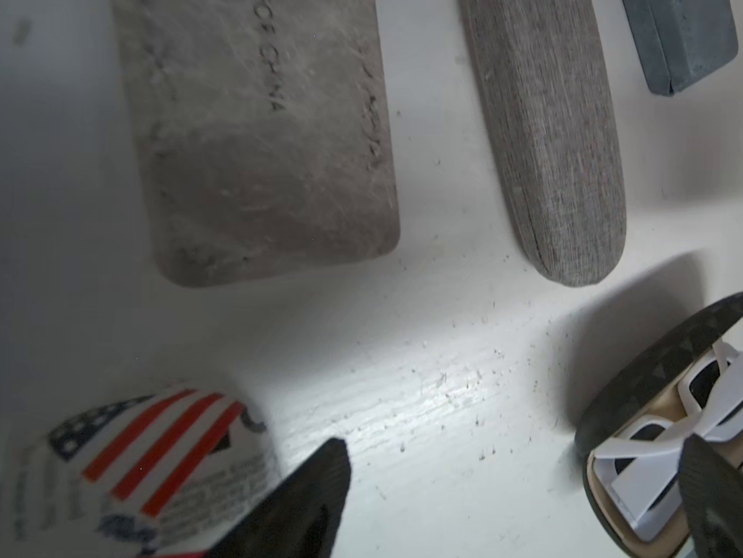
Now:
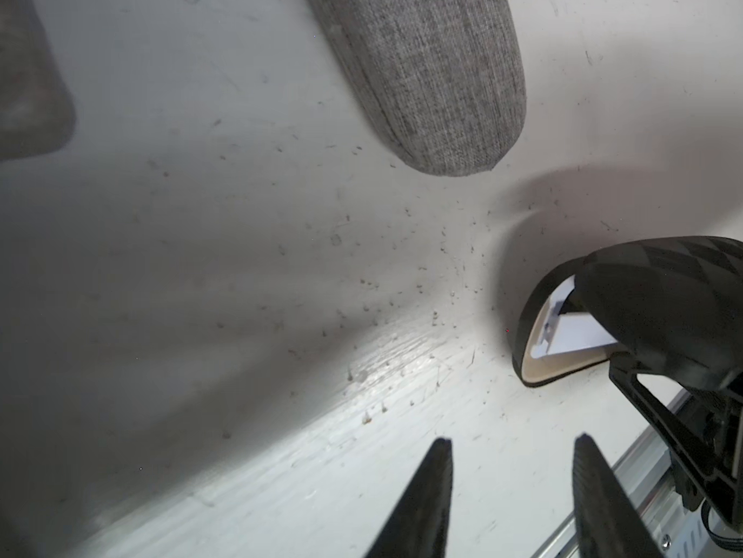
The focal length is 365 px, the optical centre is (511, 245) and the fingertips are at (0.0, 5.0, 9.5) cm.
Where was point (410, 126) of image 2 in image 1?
[556, 256]
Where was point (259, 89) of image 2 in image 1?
[461, 216]
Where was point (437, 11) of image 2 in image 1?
[585, 187]
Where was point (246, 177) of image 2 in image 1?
[443, 272]
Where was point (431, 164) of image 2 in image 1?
[563, 280]
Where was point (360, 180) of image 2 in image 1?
[504, 279]
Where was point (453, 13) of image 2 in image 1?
[593, 188]
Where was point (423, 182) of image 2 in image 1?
[542, 283]
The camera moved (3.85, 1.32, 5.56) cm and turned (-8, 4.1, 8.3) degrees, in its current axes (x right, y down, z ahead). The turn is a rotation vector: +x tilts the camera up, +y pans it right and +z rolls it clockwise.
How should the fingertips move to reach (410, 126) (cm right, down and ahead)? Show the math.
In image 1: (556, 256)
Lens distortion: small
Without the rotation = (556, 256) rotated by (8, -4.1, -8.3) degrees = (527, 200)
Shift in x = 527 − 410 = 117 px
Pixels from centre = 527 − 511 = 16 px
Depth = (focal length × move right − pixels from centre × move ahead) / shift = (365 × 3.85 − 16 × 5.56) / 117 = (1405.25 − 88.96) / 117 = 1316.29 / 117 = 11.3 cm
Right of the camera ≈ -3.1 cm
Down from the camera ≈ -3.4 cm
From the fingertips = (right, down, depth) − fingertips = (-3.1, -3.4, 11.3) − (0.0, 5.0, 9.5) = (-3.1, -8.4, 1.8) cm
Would the fingertips close on that exact spot? no
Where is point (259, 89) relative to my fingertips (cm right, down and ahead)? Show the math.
In image 1: (461, 216)
Lens distortion: small
Without the rotation = (461, 216) rotated by (8, -4.1, -8.3) degrees = (425, 173)
Shift in x = 425 − 259 = 166 px
Pixels from centre = 425 − 511 = -86 px
Depth = (focal length × move right − pixels from centre × move ahead) / shift = (365 × 3.85 − (-86) × 5.56) / 166 = (1405.25 − (-478.16)) / 166 = 1883.41 / 166 = 11.3 cm
Right of the camera ≈ -7.8 cm
Down from the camera ≈ -4.6 cm
From the fingertips = (right, down, depth) − fingertips = (-7.8, -4.6, 11.3) − (0.0, 5.0, 9.5) = (-7.8, -9.6, 1.8) cm
Would the fingertips close on that exact spot? no
